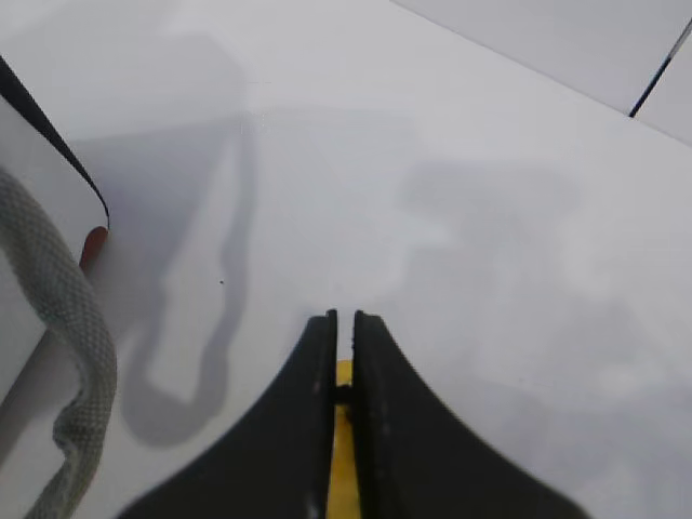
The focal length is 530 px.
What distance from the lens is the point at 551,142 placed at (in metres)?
0.340

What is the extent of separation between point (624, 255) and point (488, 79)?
0.156 m

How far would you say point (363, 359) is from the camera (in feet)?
0.314

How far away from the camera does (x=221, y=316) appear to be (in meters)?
0.255

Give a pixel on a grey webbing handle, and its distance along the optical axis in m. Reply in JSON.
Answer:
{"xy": [70, 325], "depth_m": 0.151}

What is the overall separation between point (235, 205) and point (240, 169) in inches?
1.21

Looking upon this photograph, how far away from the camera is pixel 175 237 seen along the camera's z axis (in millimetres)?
281

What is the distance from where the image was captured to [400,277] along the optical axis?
0.280 m

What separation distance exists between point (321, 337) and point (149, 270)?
7.53 inches

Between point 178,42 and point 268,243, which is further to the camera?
point 178,42

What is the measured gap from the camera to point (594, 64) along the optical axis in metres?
0.352

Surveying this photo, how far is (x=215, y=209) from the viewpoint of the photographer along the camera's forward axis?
0.294m

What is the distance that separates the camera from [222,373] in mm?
239

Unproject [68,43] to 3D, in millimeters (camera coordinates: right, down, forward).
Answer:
(-193, -135, 369)

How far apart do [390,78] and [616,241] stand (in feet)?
0.595

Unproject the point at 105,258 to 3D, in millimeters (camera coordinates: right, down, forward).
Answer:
(-124, 10, 271)

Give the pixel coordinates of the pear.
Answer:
(343, 464)

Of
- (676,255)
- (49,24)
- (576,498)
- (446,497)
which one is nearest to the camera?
(446,497)
